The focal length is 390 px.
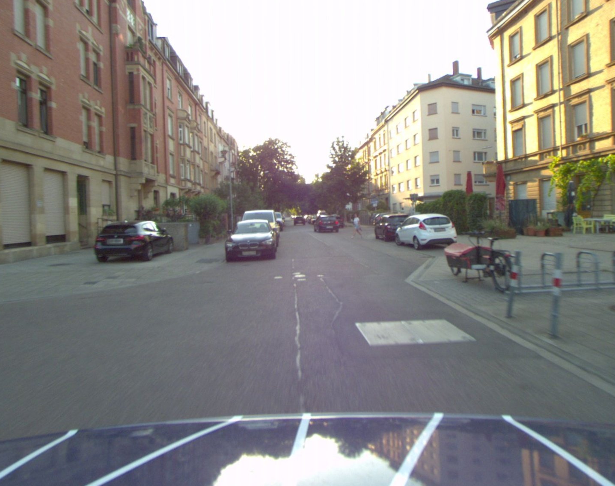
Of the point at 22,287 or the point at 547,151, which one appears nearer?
the point at 22,287

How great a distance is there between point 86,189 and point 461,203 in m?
20.6

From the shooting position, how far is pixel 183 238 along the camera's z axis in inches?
704

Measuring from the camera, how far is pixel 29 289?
10.1m

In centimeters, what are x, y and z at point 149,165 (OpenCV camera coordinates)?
(-1058, -524, 2578)

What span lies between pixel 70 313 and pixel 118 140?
18798 millimetres

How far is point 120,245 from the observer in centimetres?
1319

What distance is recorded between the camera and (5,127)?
46.1 feet

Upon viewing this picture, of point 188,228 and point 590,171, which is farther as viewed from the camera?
point 590,171

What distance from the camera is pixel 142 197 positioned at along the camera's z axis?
26.9 m

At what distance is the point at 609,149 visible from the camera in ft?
65.4

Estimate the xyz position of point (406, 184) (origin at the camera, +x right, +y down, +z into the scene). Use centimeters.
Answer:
(1386, -831, 5373)

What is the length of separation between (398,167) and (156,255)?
47.5m

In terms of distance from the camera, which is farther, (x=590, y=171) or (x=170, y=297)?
(x=590, y=171)

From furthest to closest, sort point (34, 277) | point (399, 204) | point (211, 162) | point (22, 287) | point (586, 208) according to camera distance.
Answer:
point (399, 204)
point (211, 162)
point (586, 208)
point (34, 277)
point (22, 287)

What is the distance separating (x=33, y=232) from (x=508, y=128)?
99.6ft

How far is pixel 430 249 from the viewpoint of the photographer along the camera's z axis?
1672 centimetres

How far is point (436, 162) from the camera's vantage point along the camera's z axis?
4580 cm

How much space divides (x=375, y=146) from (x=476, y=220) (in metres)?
53.8

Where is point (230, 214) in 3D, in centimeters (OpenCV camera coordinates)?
(-574, -220, 2882)

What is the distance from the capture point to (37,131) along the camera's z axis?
1588 cm

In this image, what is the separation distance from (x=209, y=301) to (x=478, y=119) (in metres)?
47.9

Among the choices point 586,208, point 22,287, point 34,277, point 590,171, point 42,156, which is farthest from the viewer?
point 586,208
